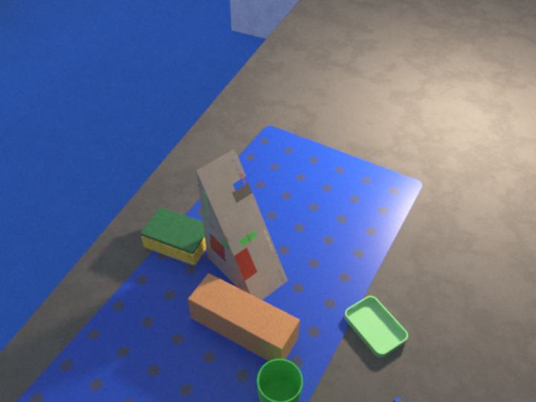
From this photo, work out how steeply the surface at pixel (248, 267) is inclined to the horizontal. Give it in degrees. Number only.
58
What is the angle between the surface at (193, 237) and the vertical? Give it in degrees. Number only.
90
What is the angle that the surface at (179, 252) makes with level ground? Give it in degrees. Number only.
89
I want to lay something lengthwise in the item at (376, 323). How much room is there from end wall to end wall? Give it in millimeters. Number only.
72
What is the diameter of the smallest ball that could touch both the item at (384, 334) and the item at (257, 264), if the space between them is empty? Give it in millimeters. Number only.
91
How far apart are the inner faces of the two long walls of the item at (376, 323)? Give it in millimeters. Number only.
48
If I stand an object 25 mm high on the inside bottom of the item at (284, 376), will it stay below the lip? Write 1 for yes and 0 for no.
1
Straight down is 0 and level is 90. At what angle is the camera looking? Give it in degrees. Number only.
43
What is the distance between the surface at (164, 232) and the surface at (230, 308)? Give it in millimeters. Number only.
166
